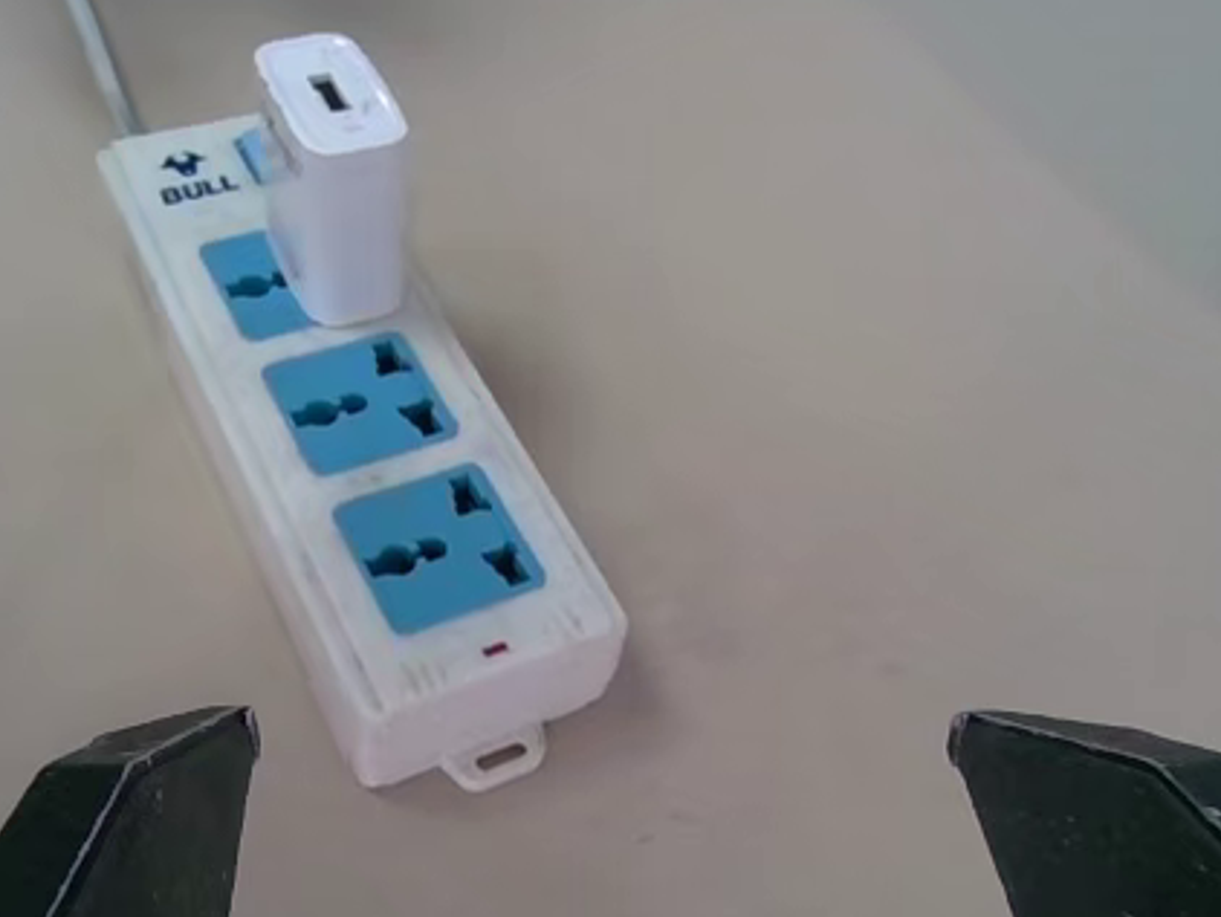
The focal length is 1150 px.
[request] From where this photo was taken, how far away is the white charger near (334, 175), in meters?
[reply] roughly 0.218 m
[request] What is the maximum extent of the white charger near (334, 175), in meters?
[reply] roughly 0.057 m
